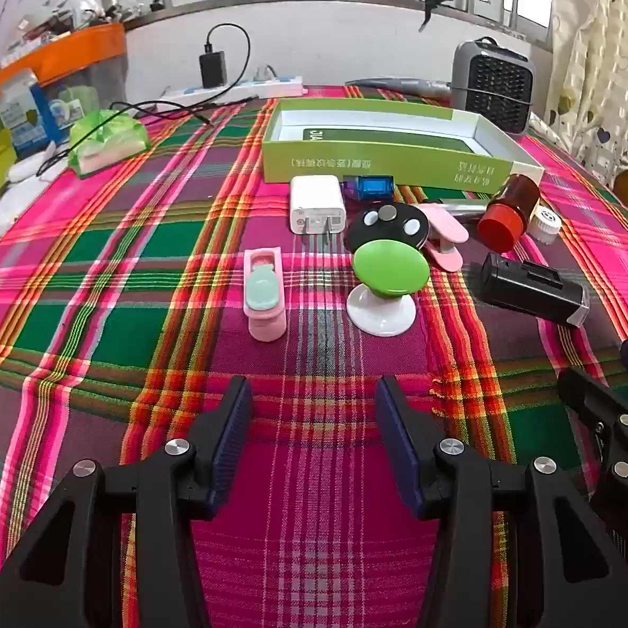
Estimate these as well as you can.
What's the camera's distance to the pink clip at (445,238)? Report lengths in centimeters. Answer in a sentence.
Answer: The depth of the pink clip at (445,238) is 15.8 centimeters.
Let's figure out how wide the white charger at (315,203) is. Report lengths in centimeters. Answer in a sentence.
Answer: In reality, the white charger at (315,203) is 3.2 centimeters wide.
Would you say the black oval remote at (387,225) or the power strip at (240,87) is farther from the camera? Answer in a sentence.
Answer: When the black oval remote at (387,225) and the power strip at (240,87) are compared by camera distance, the farther is the power strip.
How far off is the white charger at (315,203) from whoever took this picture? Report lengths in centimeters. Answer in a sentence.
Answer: Relative to the camera, the white charger at (315,203) sits at a depth of 18.3 centimeters.
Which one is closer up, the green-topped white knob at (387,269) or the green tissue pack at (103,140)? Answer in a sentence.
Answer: Of the green-topped white knob at (387,269) and the green tissue pack at (103,140), the shallower in depth is the green-topped white knob.
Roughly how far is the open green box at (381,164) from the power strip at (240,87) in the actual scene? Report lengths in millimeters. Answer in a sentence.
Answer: Between the open green box at (381,164) and the power strip at (240,87), the distance is 365 millimeters.
